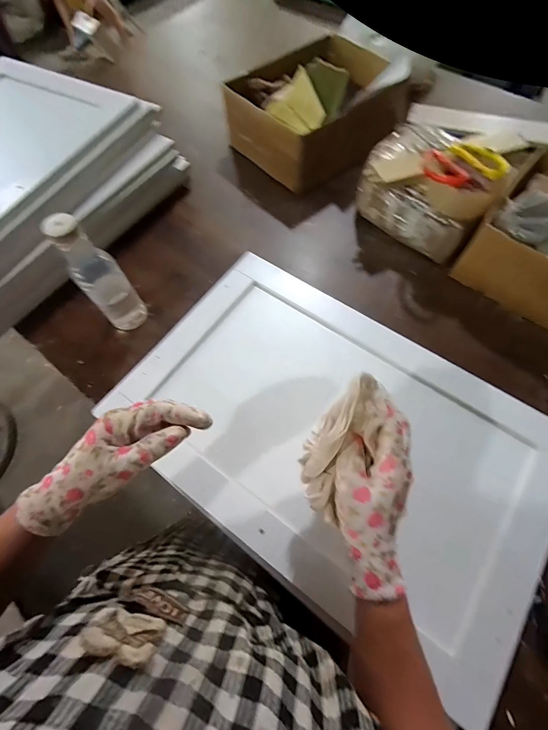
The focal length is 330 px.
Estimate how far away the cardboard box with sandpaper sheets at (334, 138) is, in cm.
68.7
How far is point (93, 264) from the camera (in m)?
0.46
